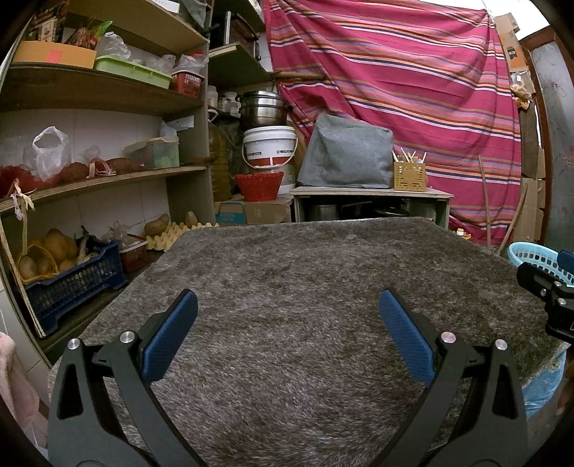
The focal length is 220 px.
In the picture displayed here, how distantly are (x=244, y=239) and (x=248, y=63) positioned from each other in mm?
1004

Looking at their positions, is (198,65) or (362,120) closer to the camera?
(198,65)

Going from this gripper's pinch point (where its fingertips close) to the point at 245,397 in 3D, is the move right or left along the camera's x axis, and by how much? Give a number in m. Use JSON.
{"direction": "left", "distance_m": 0.034}

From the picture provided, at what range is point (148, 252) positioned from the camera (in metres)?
0.721

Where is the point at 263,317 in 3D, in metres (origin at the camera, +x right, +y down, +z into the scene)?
(-0.028, 0.105, 0.250)

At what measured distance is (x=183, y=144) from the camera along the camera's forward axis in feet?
2.878

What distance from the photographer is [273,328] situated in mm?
230

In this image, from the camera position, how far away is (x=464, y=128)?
1.001m

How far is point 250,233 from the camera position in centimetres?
55.8

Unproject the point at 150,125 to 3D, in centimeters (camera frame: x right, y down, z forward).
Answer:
(-61.8, -46.7, 78.6)

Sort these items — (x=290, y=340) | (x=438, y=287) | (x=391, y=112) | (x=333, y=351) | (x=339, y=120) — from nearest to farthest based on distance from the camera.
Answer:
(x=333, y=351)
(x=290, y=340)
(x=438, y=287)
(x=339, y=120)
(x=391, y=112)

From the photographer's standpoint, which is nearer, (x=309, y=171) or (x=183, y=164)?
(x=183, y=164)

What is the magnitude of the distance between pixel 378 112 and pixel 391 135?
13.03 inches

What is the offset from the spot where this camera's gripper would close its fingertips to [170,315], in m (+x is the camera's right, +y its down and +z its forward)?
(-0.049, 0.002, -0.051)

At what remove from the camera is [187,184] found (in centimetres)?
93.5

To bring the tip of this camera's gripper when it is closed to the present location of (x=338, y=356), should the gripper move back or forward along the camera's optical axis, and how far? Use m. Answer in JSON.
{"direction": "forward", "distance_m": 0.050}

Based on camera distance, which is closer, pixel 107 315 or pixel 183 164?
pixel 107 315

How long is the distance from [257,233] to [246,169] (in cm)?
75.9

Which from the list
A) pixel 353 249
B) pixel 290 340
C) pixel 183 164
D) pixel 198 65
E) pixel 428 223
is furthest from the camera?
pixel 183 164

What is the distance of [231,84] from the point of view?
3.879 feet

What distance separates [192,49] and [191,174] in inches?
25.77

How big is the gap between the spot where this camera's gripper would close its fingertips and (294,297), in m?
0.170

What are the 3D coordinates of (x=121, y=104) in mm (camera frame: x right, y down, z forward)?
(-603, -451, 536)

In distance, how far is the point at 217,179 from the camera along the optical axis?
3.397ft

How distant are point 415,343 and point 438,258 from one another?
14.48 inches

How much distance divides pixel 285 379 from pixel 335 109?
52.19 inches

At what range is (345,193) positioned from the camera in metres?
0.917
